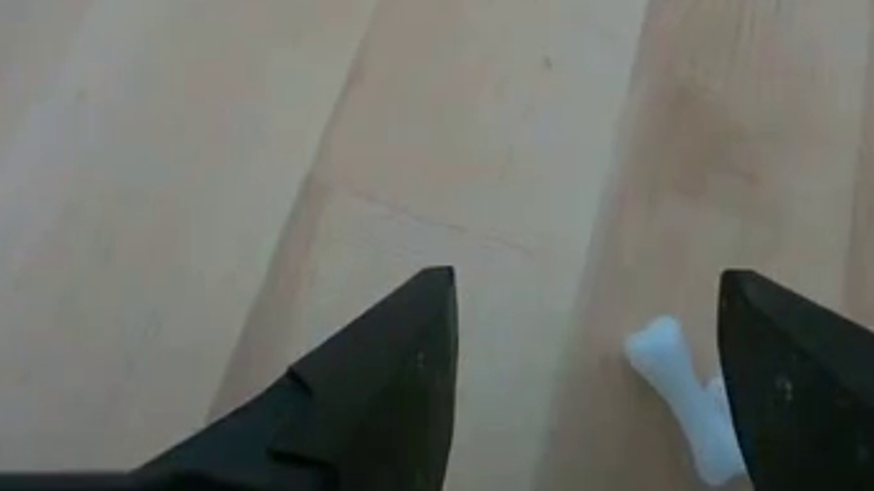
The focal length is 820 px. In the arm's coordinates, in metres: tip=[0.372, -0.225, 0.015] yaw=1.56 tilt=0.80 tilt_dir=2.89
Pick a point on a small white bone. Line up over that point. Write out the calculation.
Small white bone: pixel (657, 348)
Where the gripper would land: (554, 334)
Gap right in the picture ≈ 0.016 m
Gap up in the picture ≈ -0.001 m
Picture right, in the arm's axes = (cos(yaw), sin(yaw)) = (cos(1.56), sin(1.56)) = (0.011, 1.000)
Picture up, in the arm's axes = (-sin(yaw), cos(yaw)) = (-1.000, 0.011)
Move = gap right · picture right + gap up · picture up = 0.016 · (0.011, 1.000) + (-0.001) · (-1.000, 0.011) = (0.001, 0.016) m
Target = tip + move = (0.372, -0.225) + (0.001, 0.016) = (0.373, -0.209) m
Length of the move = √(0.001² + 0.016²) = 0.016 m
Lined up before the move (within 0.02 m)? 0.016 < 0.02, so yes
